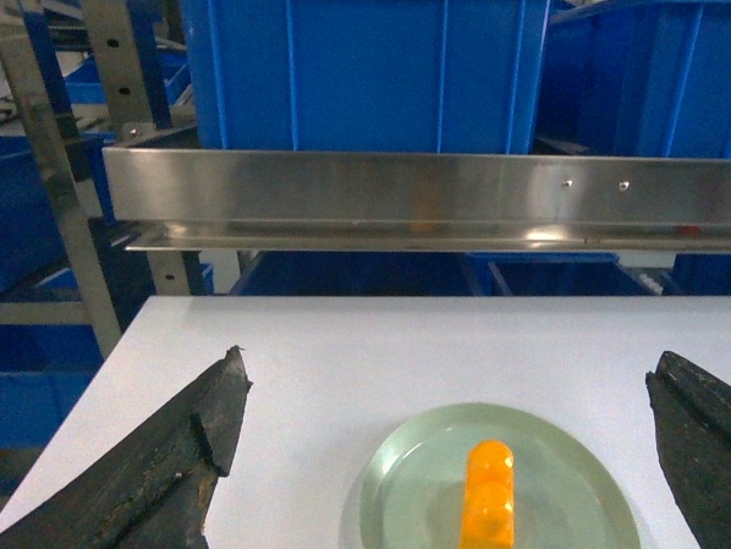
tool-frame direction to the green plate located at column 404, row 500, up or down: down
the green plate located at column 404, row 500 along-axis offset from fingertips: 140 mm
